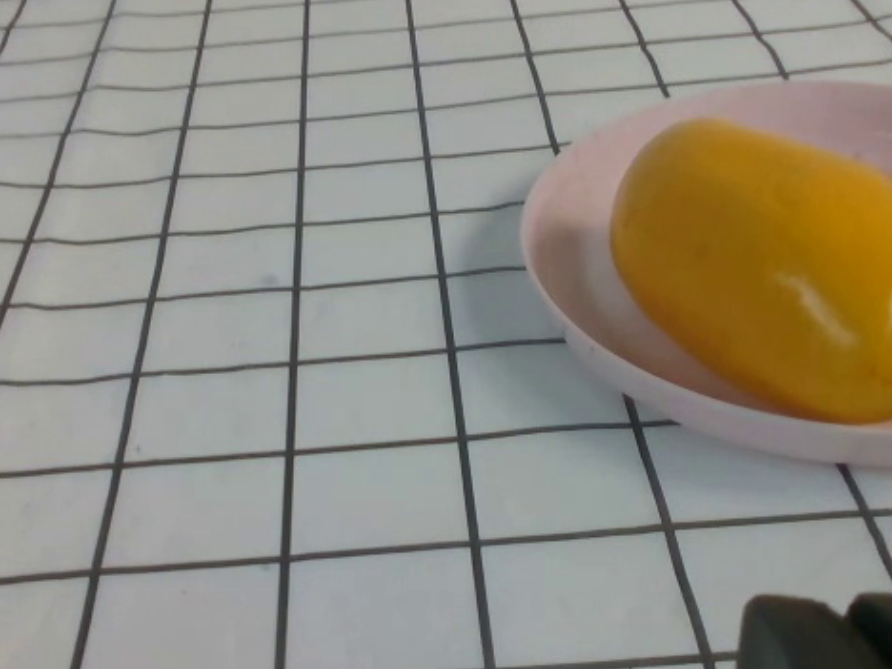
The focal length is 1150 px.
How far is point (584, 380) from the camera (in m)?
0.33
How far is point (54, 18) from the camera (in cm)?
58.4
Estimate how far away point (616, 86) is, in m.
0.46
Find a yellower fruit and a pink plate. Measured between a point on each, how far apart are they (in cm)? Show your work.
Yellower fruit: pixel (793, 265), depth ≈ 28.4 cm
Pink plate: pixel (885, 126), depth ≈ 40.0 cm
Gap across the image ≈ 9.7 cm
Depth gap = 40.0 − 28.4 = 11.6 cm
Straight-line distance = √(gap across the image² + depth gap²) = √(9.7² + 11.6²) = 15.1 cm
